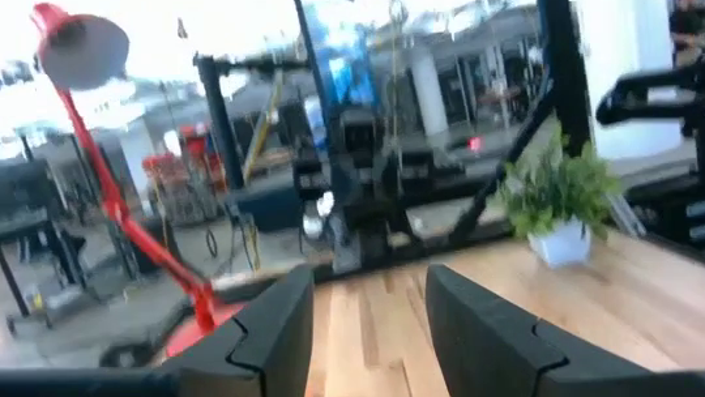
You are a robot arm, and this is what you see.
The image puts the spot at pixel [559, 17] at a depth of 0.65 m.
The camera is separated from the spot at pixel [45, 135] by 3.43 m.
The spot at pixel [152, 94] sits 3.70 m from the camera.
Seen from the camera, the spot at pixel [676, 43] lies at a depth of 3.24 m.
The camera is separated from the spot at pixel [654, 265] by 0.51 m.
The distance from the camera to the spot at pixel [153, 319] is 2.99 m.
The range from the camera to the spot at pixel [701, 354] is 0.35 m.
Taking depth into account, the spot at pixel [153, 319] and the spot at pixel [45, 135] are 1.87 m apart.
